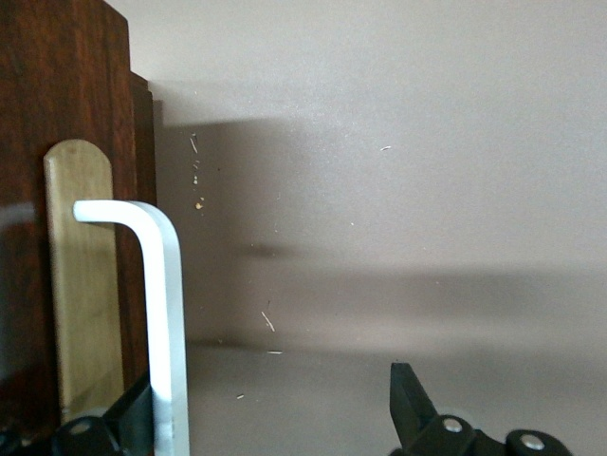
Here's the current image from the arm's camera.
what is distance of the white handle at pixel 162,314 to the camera Maybe 12.3 cm.
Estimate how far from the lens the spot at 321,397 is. 27.0 cm or so.
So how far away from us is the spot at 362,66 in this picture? Maybe 24.3 cm.
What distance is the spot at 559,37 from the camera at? Approximately 21.8 cm.
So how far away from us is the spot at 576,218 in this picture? Roughly 22.5 cm from the viewpoint.
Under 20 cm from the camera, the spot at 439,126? no
